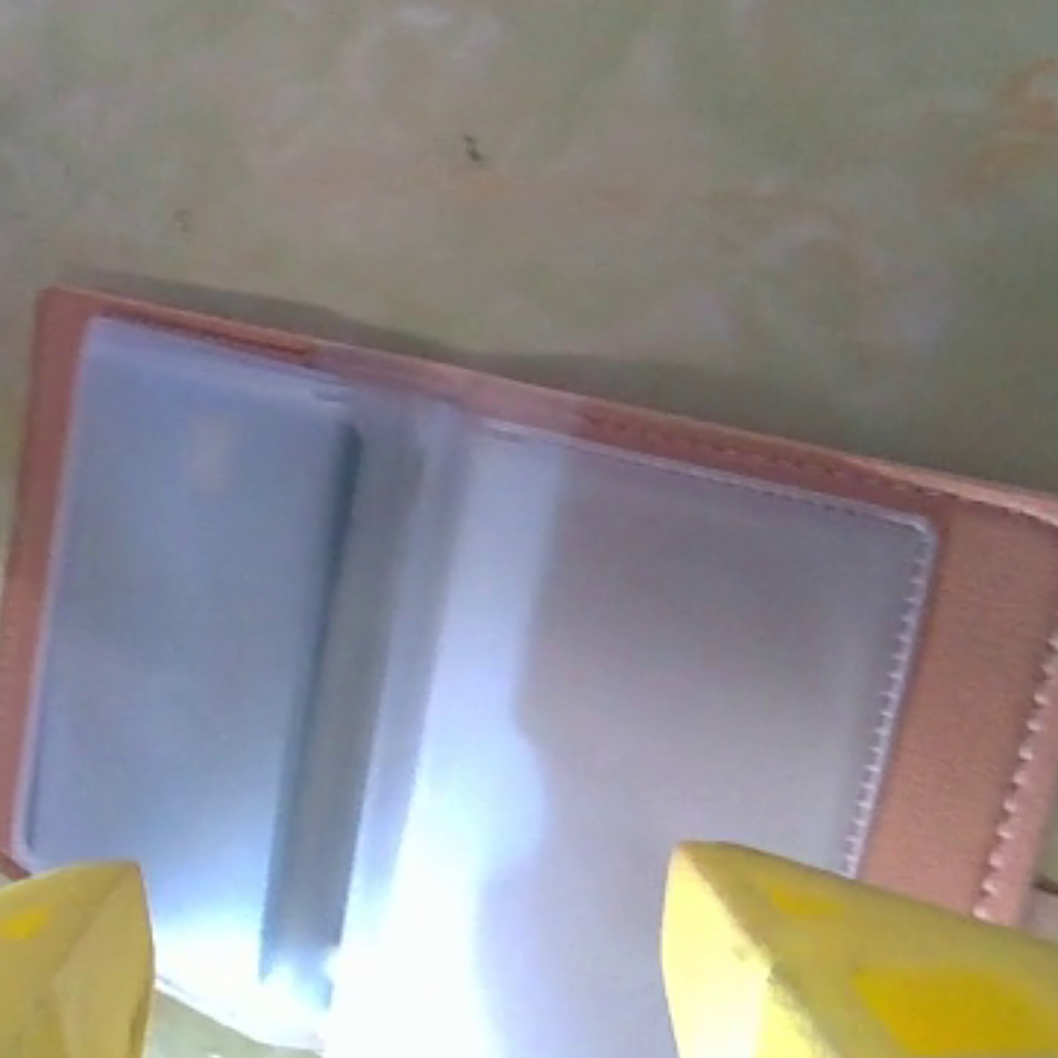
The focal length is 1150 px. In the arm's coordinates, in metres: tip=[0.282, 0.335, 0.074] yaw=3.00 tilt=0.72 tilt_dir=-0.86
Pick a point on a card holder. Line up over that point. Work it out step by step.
Card holder: at (523, 637)
Spot straight below the gripper: (654, 759)
Gap right in the image ≈ -0.017 m
Gap up in the image ≈ 0.014 m
Image right, in the arm's axes = (cos(yaw), sin(yaw)) = (cos(3.00), sin(3.00)) = (-0.990, 0.141)
Image up, in the arm's axes = (-sin(yaw), cos(yaw)) = (-0.141, -0.990)
Move = gap right · image right + gap up · image up = -0.017 · (-0.990, 0.141) + 0.014 · (-0.141, -0.990) = (0.015, -0.016) m
Goal = tip + move = (0.282, 0.335) + (0.015, -0.016) = (0.297, 0.319) m
Distance to move = √(0.015² + (-0.016)²) = 0.022 m
Lined up already (within 0.02 m)? 0.022 ≥ 0.02, so no
